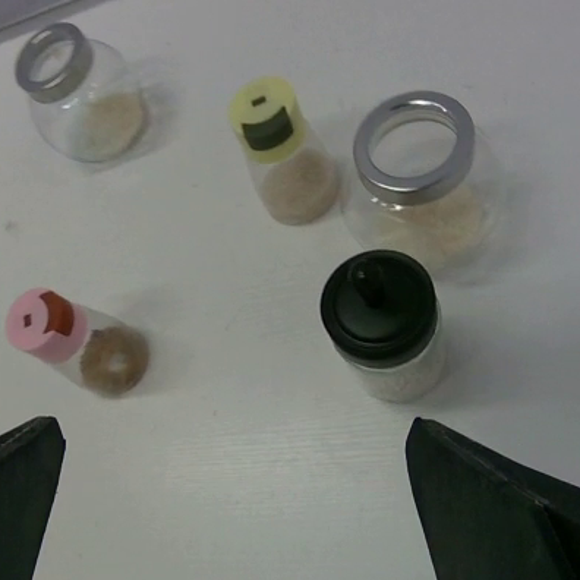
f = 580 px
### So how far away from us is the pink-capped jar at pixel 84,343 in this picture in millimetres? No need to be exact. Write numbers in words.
Four hundred twelve millimetres.

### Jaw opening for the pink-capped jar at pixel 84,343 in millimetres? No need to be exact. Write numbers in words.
Fifty-two millimetres.

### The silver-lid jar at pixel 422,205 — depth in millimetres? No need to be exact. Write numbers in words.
Three hundred thirty-nine millimetres.

